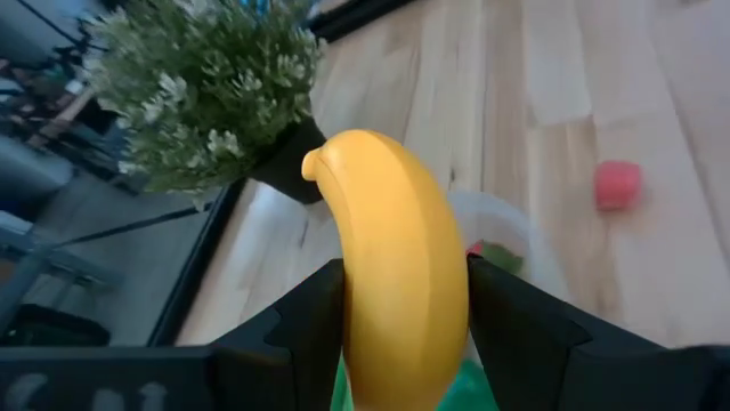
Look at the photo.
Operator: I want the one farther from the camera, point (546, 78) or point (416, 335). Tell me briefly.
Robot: That's point (546, 78).
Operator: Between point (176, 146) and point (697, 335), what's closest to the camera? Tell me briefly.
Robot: Point (697, 335) is nearer the lens.
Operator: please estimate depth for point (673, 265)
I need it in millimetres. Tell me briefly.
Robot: Approximately 184 mm.
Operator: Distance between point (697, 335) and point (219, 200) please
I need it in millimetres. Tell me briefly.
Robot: I get 463 mm.
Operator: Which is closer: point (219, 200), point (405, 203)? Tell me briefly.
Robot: Point (405, 203) is the nearer one.
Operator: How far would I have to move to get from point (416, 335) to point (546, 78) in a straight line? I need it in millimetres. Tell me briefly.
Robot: Looks like 290 mm.
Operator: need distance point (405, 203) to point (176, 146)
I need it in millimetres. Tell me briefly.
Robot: They're about 234 mm apart.
